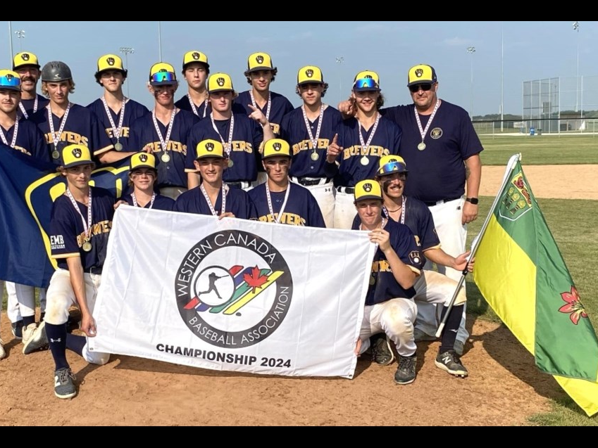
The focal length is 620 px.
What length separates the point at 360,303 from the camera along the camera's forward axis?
5578mm

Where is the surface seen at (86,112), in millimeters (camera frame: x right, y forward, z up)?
(-2318, 6765, 1217)

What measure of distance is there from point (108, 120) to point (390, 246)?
3.59 metres

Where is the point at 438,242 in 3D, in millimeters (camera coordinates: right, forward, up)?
(1352, 6086, -184)

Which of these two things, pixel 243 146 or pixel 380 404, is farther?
pixel 243 146

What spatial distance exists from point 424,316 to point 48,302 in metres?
3.93

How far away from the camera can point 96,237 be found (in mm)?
5889

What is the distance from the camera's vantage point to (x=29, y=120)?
6.70 m

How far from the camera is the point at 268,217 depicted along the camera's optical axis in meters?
6.03

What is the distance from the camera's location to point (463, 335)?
6.59 metres

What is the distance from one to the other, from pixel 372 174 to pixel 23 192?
362cm

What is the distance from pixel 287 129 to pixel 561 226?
28.7 feet

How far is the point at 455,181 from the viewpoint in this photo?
663cm

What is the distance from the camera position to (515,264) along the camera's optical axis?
546 centimetres

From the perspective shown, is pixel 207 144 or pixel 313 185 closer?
pixel 207 144

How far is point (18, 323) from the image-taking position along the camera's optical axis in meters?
6.77

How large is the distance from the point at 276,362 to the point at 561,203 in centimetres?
1364

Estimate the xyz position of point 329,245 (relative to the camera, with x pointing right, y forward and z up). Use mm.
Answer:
(278, 5618, -190)

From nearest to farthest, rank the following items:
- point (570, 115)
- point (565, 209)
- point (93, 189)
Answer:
point (93, 189) < point (565, 209) < point (570, 115)

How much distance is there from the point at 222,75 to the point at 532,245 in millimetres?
3502

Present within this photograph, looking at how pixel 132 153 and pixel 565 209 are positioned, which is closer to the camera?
pixel 132 153

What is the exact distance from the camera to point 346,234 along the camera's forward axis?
5606mm

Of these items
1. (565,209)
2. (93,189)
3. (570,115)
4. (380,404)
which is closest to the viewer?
(380,404)
